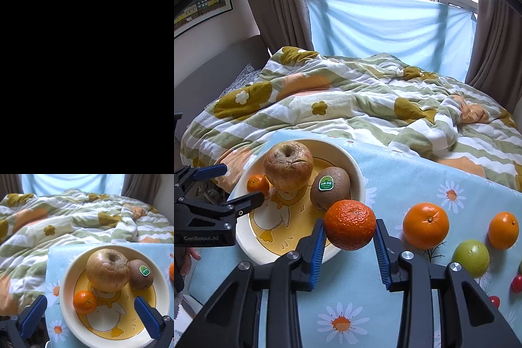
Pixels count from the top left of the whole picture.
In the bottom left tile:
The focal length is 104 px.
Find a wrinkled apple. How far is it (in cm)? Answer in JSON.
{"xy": [107, 270], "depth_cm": 13.4}
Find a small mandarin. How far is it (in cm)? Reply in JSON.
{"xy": [85, 302], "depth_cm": 13.9}
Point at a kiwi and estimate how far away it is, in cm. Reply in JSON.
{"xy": [141, 274], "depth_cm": 16.5}
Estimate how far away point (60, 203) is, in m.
0.635
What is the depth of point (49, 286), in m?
0.187
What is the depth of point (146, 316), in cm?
7.7
